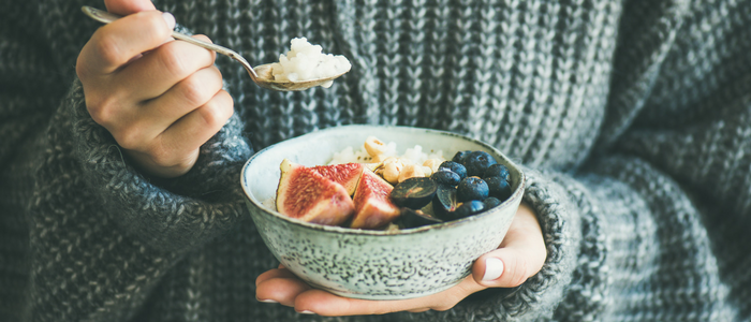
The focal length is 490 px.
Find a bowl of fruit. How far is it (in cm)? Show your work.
Pixel: (382, 207)
Edge pixels: (247, 205), (515, 207)
Size in the image = √((515 - 247)² + (207 - 205)²) = 268 px
Real size ≈ 14.0 cm
Distance = focal length × real size / size in the image = 490 × 14.0 / 268 = 25.6 cm
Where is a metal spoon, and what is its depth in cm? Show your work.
Pixel: (253, 72)
Edge pixels: (82, 8), (328, 81)
Size in the image = √((328 - 82)² + (81 - 8)²) = 257 px
Real size ≈ 15.1 cm
Distance = focal length × real size / size in the image = 490 × 15.1 / 257 = 28.8 cm
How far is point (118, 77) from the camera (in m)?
0.247
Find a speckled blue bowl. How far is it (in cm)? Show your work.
Pixel: (374, 248)
Edge pixels: (248, 205), (501, 239)
Size in the image = √((501 - 248)² + (239 - 205)²) = 255 px
Real size ≈ 12.6 cm
Distance = focal length × real size / size in the image = 490 × 12.6 / 255 = 24.2 cm
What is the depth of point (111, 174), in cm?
28.3
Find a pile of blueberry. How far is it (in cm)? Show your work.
Pixel: (454, 190)
Edge pixels: (396, 204), (507, 172)
Size in the image = √((507 - 396)² + (204 - 172)²) = 116 px
Real size ≈ 6.3 cm
Distance = focal length × real size / size in the image = 490 × 6.3 / 116 = 26.6 cm
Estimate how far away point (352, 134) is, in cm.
35.0
